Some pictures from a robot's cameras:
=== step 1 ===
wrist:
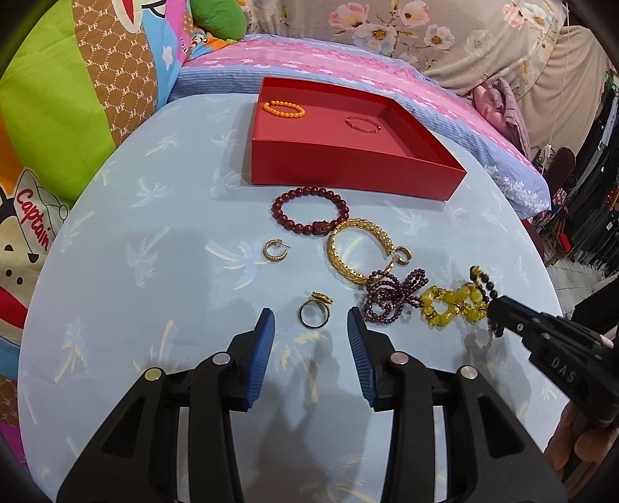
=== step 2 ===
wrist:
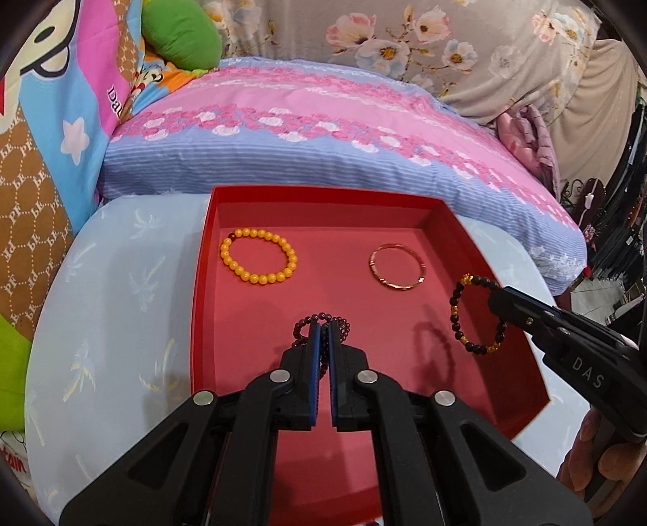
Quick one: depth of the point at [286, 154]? I'd say 28.2cm.
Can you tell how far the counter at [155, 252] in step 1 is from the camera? It's 15.7cm away.
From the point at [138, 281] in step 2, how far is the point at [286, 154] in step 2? 21.8cm or so.
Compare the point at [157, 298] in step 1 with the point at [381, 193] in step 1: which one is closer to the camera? The point at [157, 298] in step 1 is closest.
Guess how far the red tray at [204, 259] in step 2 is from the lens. Roughly 15.0cm from the viewpoint.
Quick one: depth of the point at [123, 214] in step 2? It's roughly 21.2cm from the lens.
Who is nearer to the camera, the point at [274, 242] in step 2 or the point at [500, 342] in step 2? The point at [500, 342] in step 2 is the nearer one.
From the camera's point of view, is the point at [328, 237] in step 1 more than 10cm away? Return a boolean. True
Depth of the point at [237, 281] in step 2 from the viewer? The point at [237, 281] in step 2 sits about 19.1cm away.
